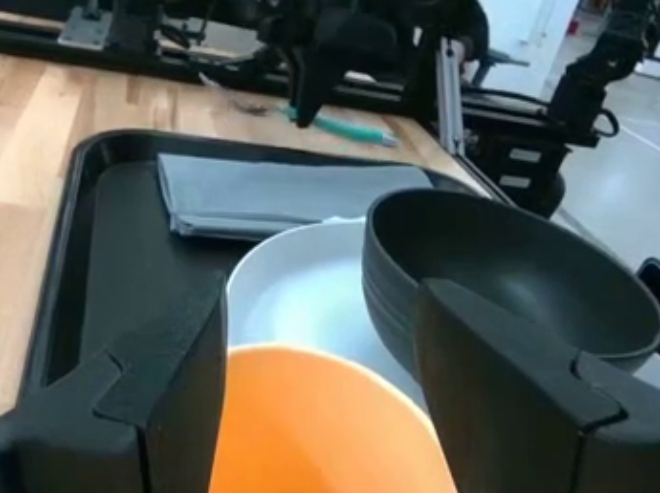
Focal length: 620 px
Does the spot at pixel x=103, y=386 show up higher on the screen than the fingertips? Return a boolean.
False

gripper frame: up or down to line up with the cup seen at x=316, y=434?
Down

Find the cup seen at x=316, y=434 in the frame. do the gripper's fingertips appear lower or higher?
Higher

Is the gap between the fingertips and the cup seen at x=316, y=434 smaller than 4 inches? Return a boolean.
False

